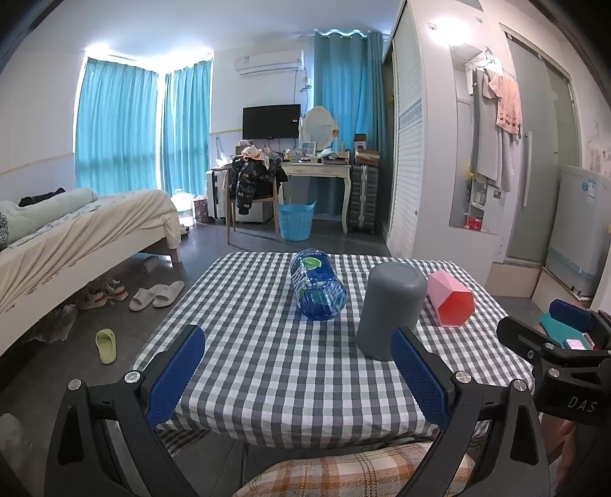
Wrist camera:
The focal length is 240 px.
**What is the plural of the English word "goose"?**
Geese

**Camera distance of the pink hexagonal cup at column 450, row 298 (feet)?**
0.9 feet

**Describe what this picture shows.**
A bedroom seen from a gripper camera, with a few cup-like objects on a checked tablecloth, a bed on the left and a desk by the far wall.

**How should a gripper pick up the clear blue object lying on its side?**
Grip it gently around the middle so it doesn't roll away or get crushed.

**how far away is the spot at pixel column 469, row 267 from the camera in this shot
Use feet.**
3.8 feet

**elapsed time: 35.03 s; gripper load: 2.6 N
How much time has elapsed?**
35.03 s

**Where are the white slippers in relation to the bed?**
On the floor beside it

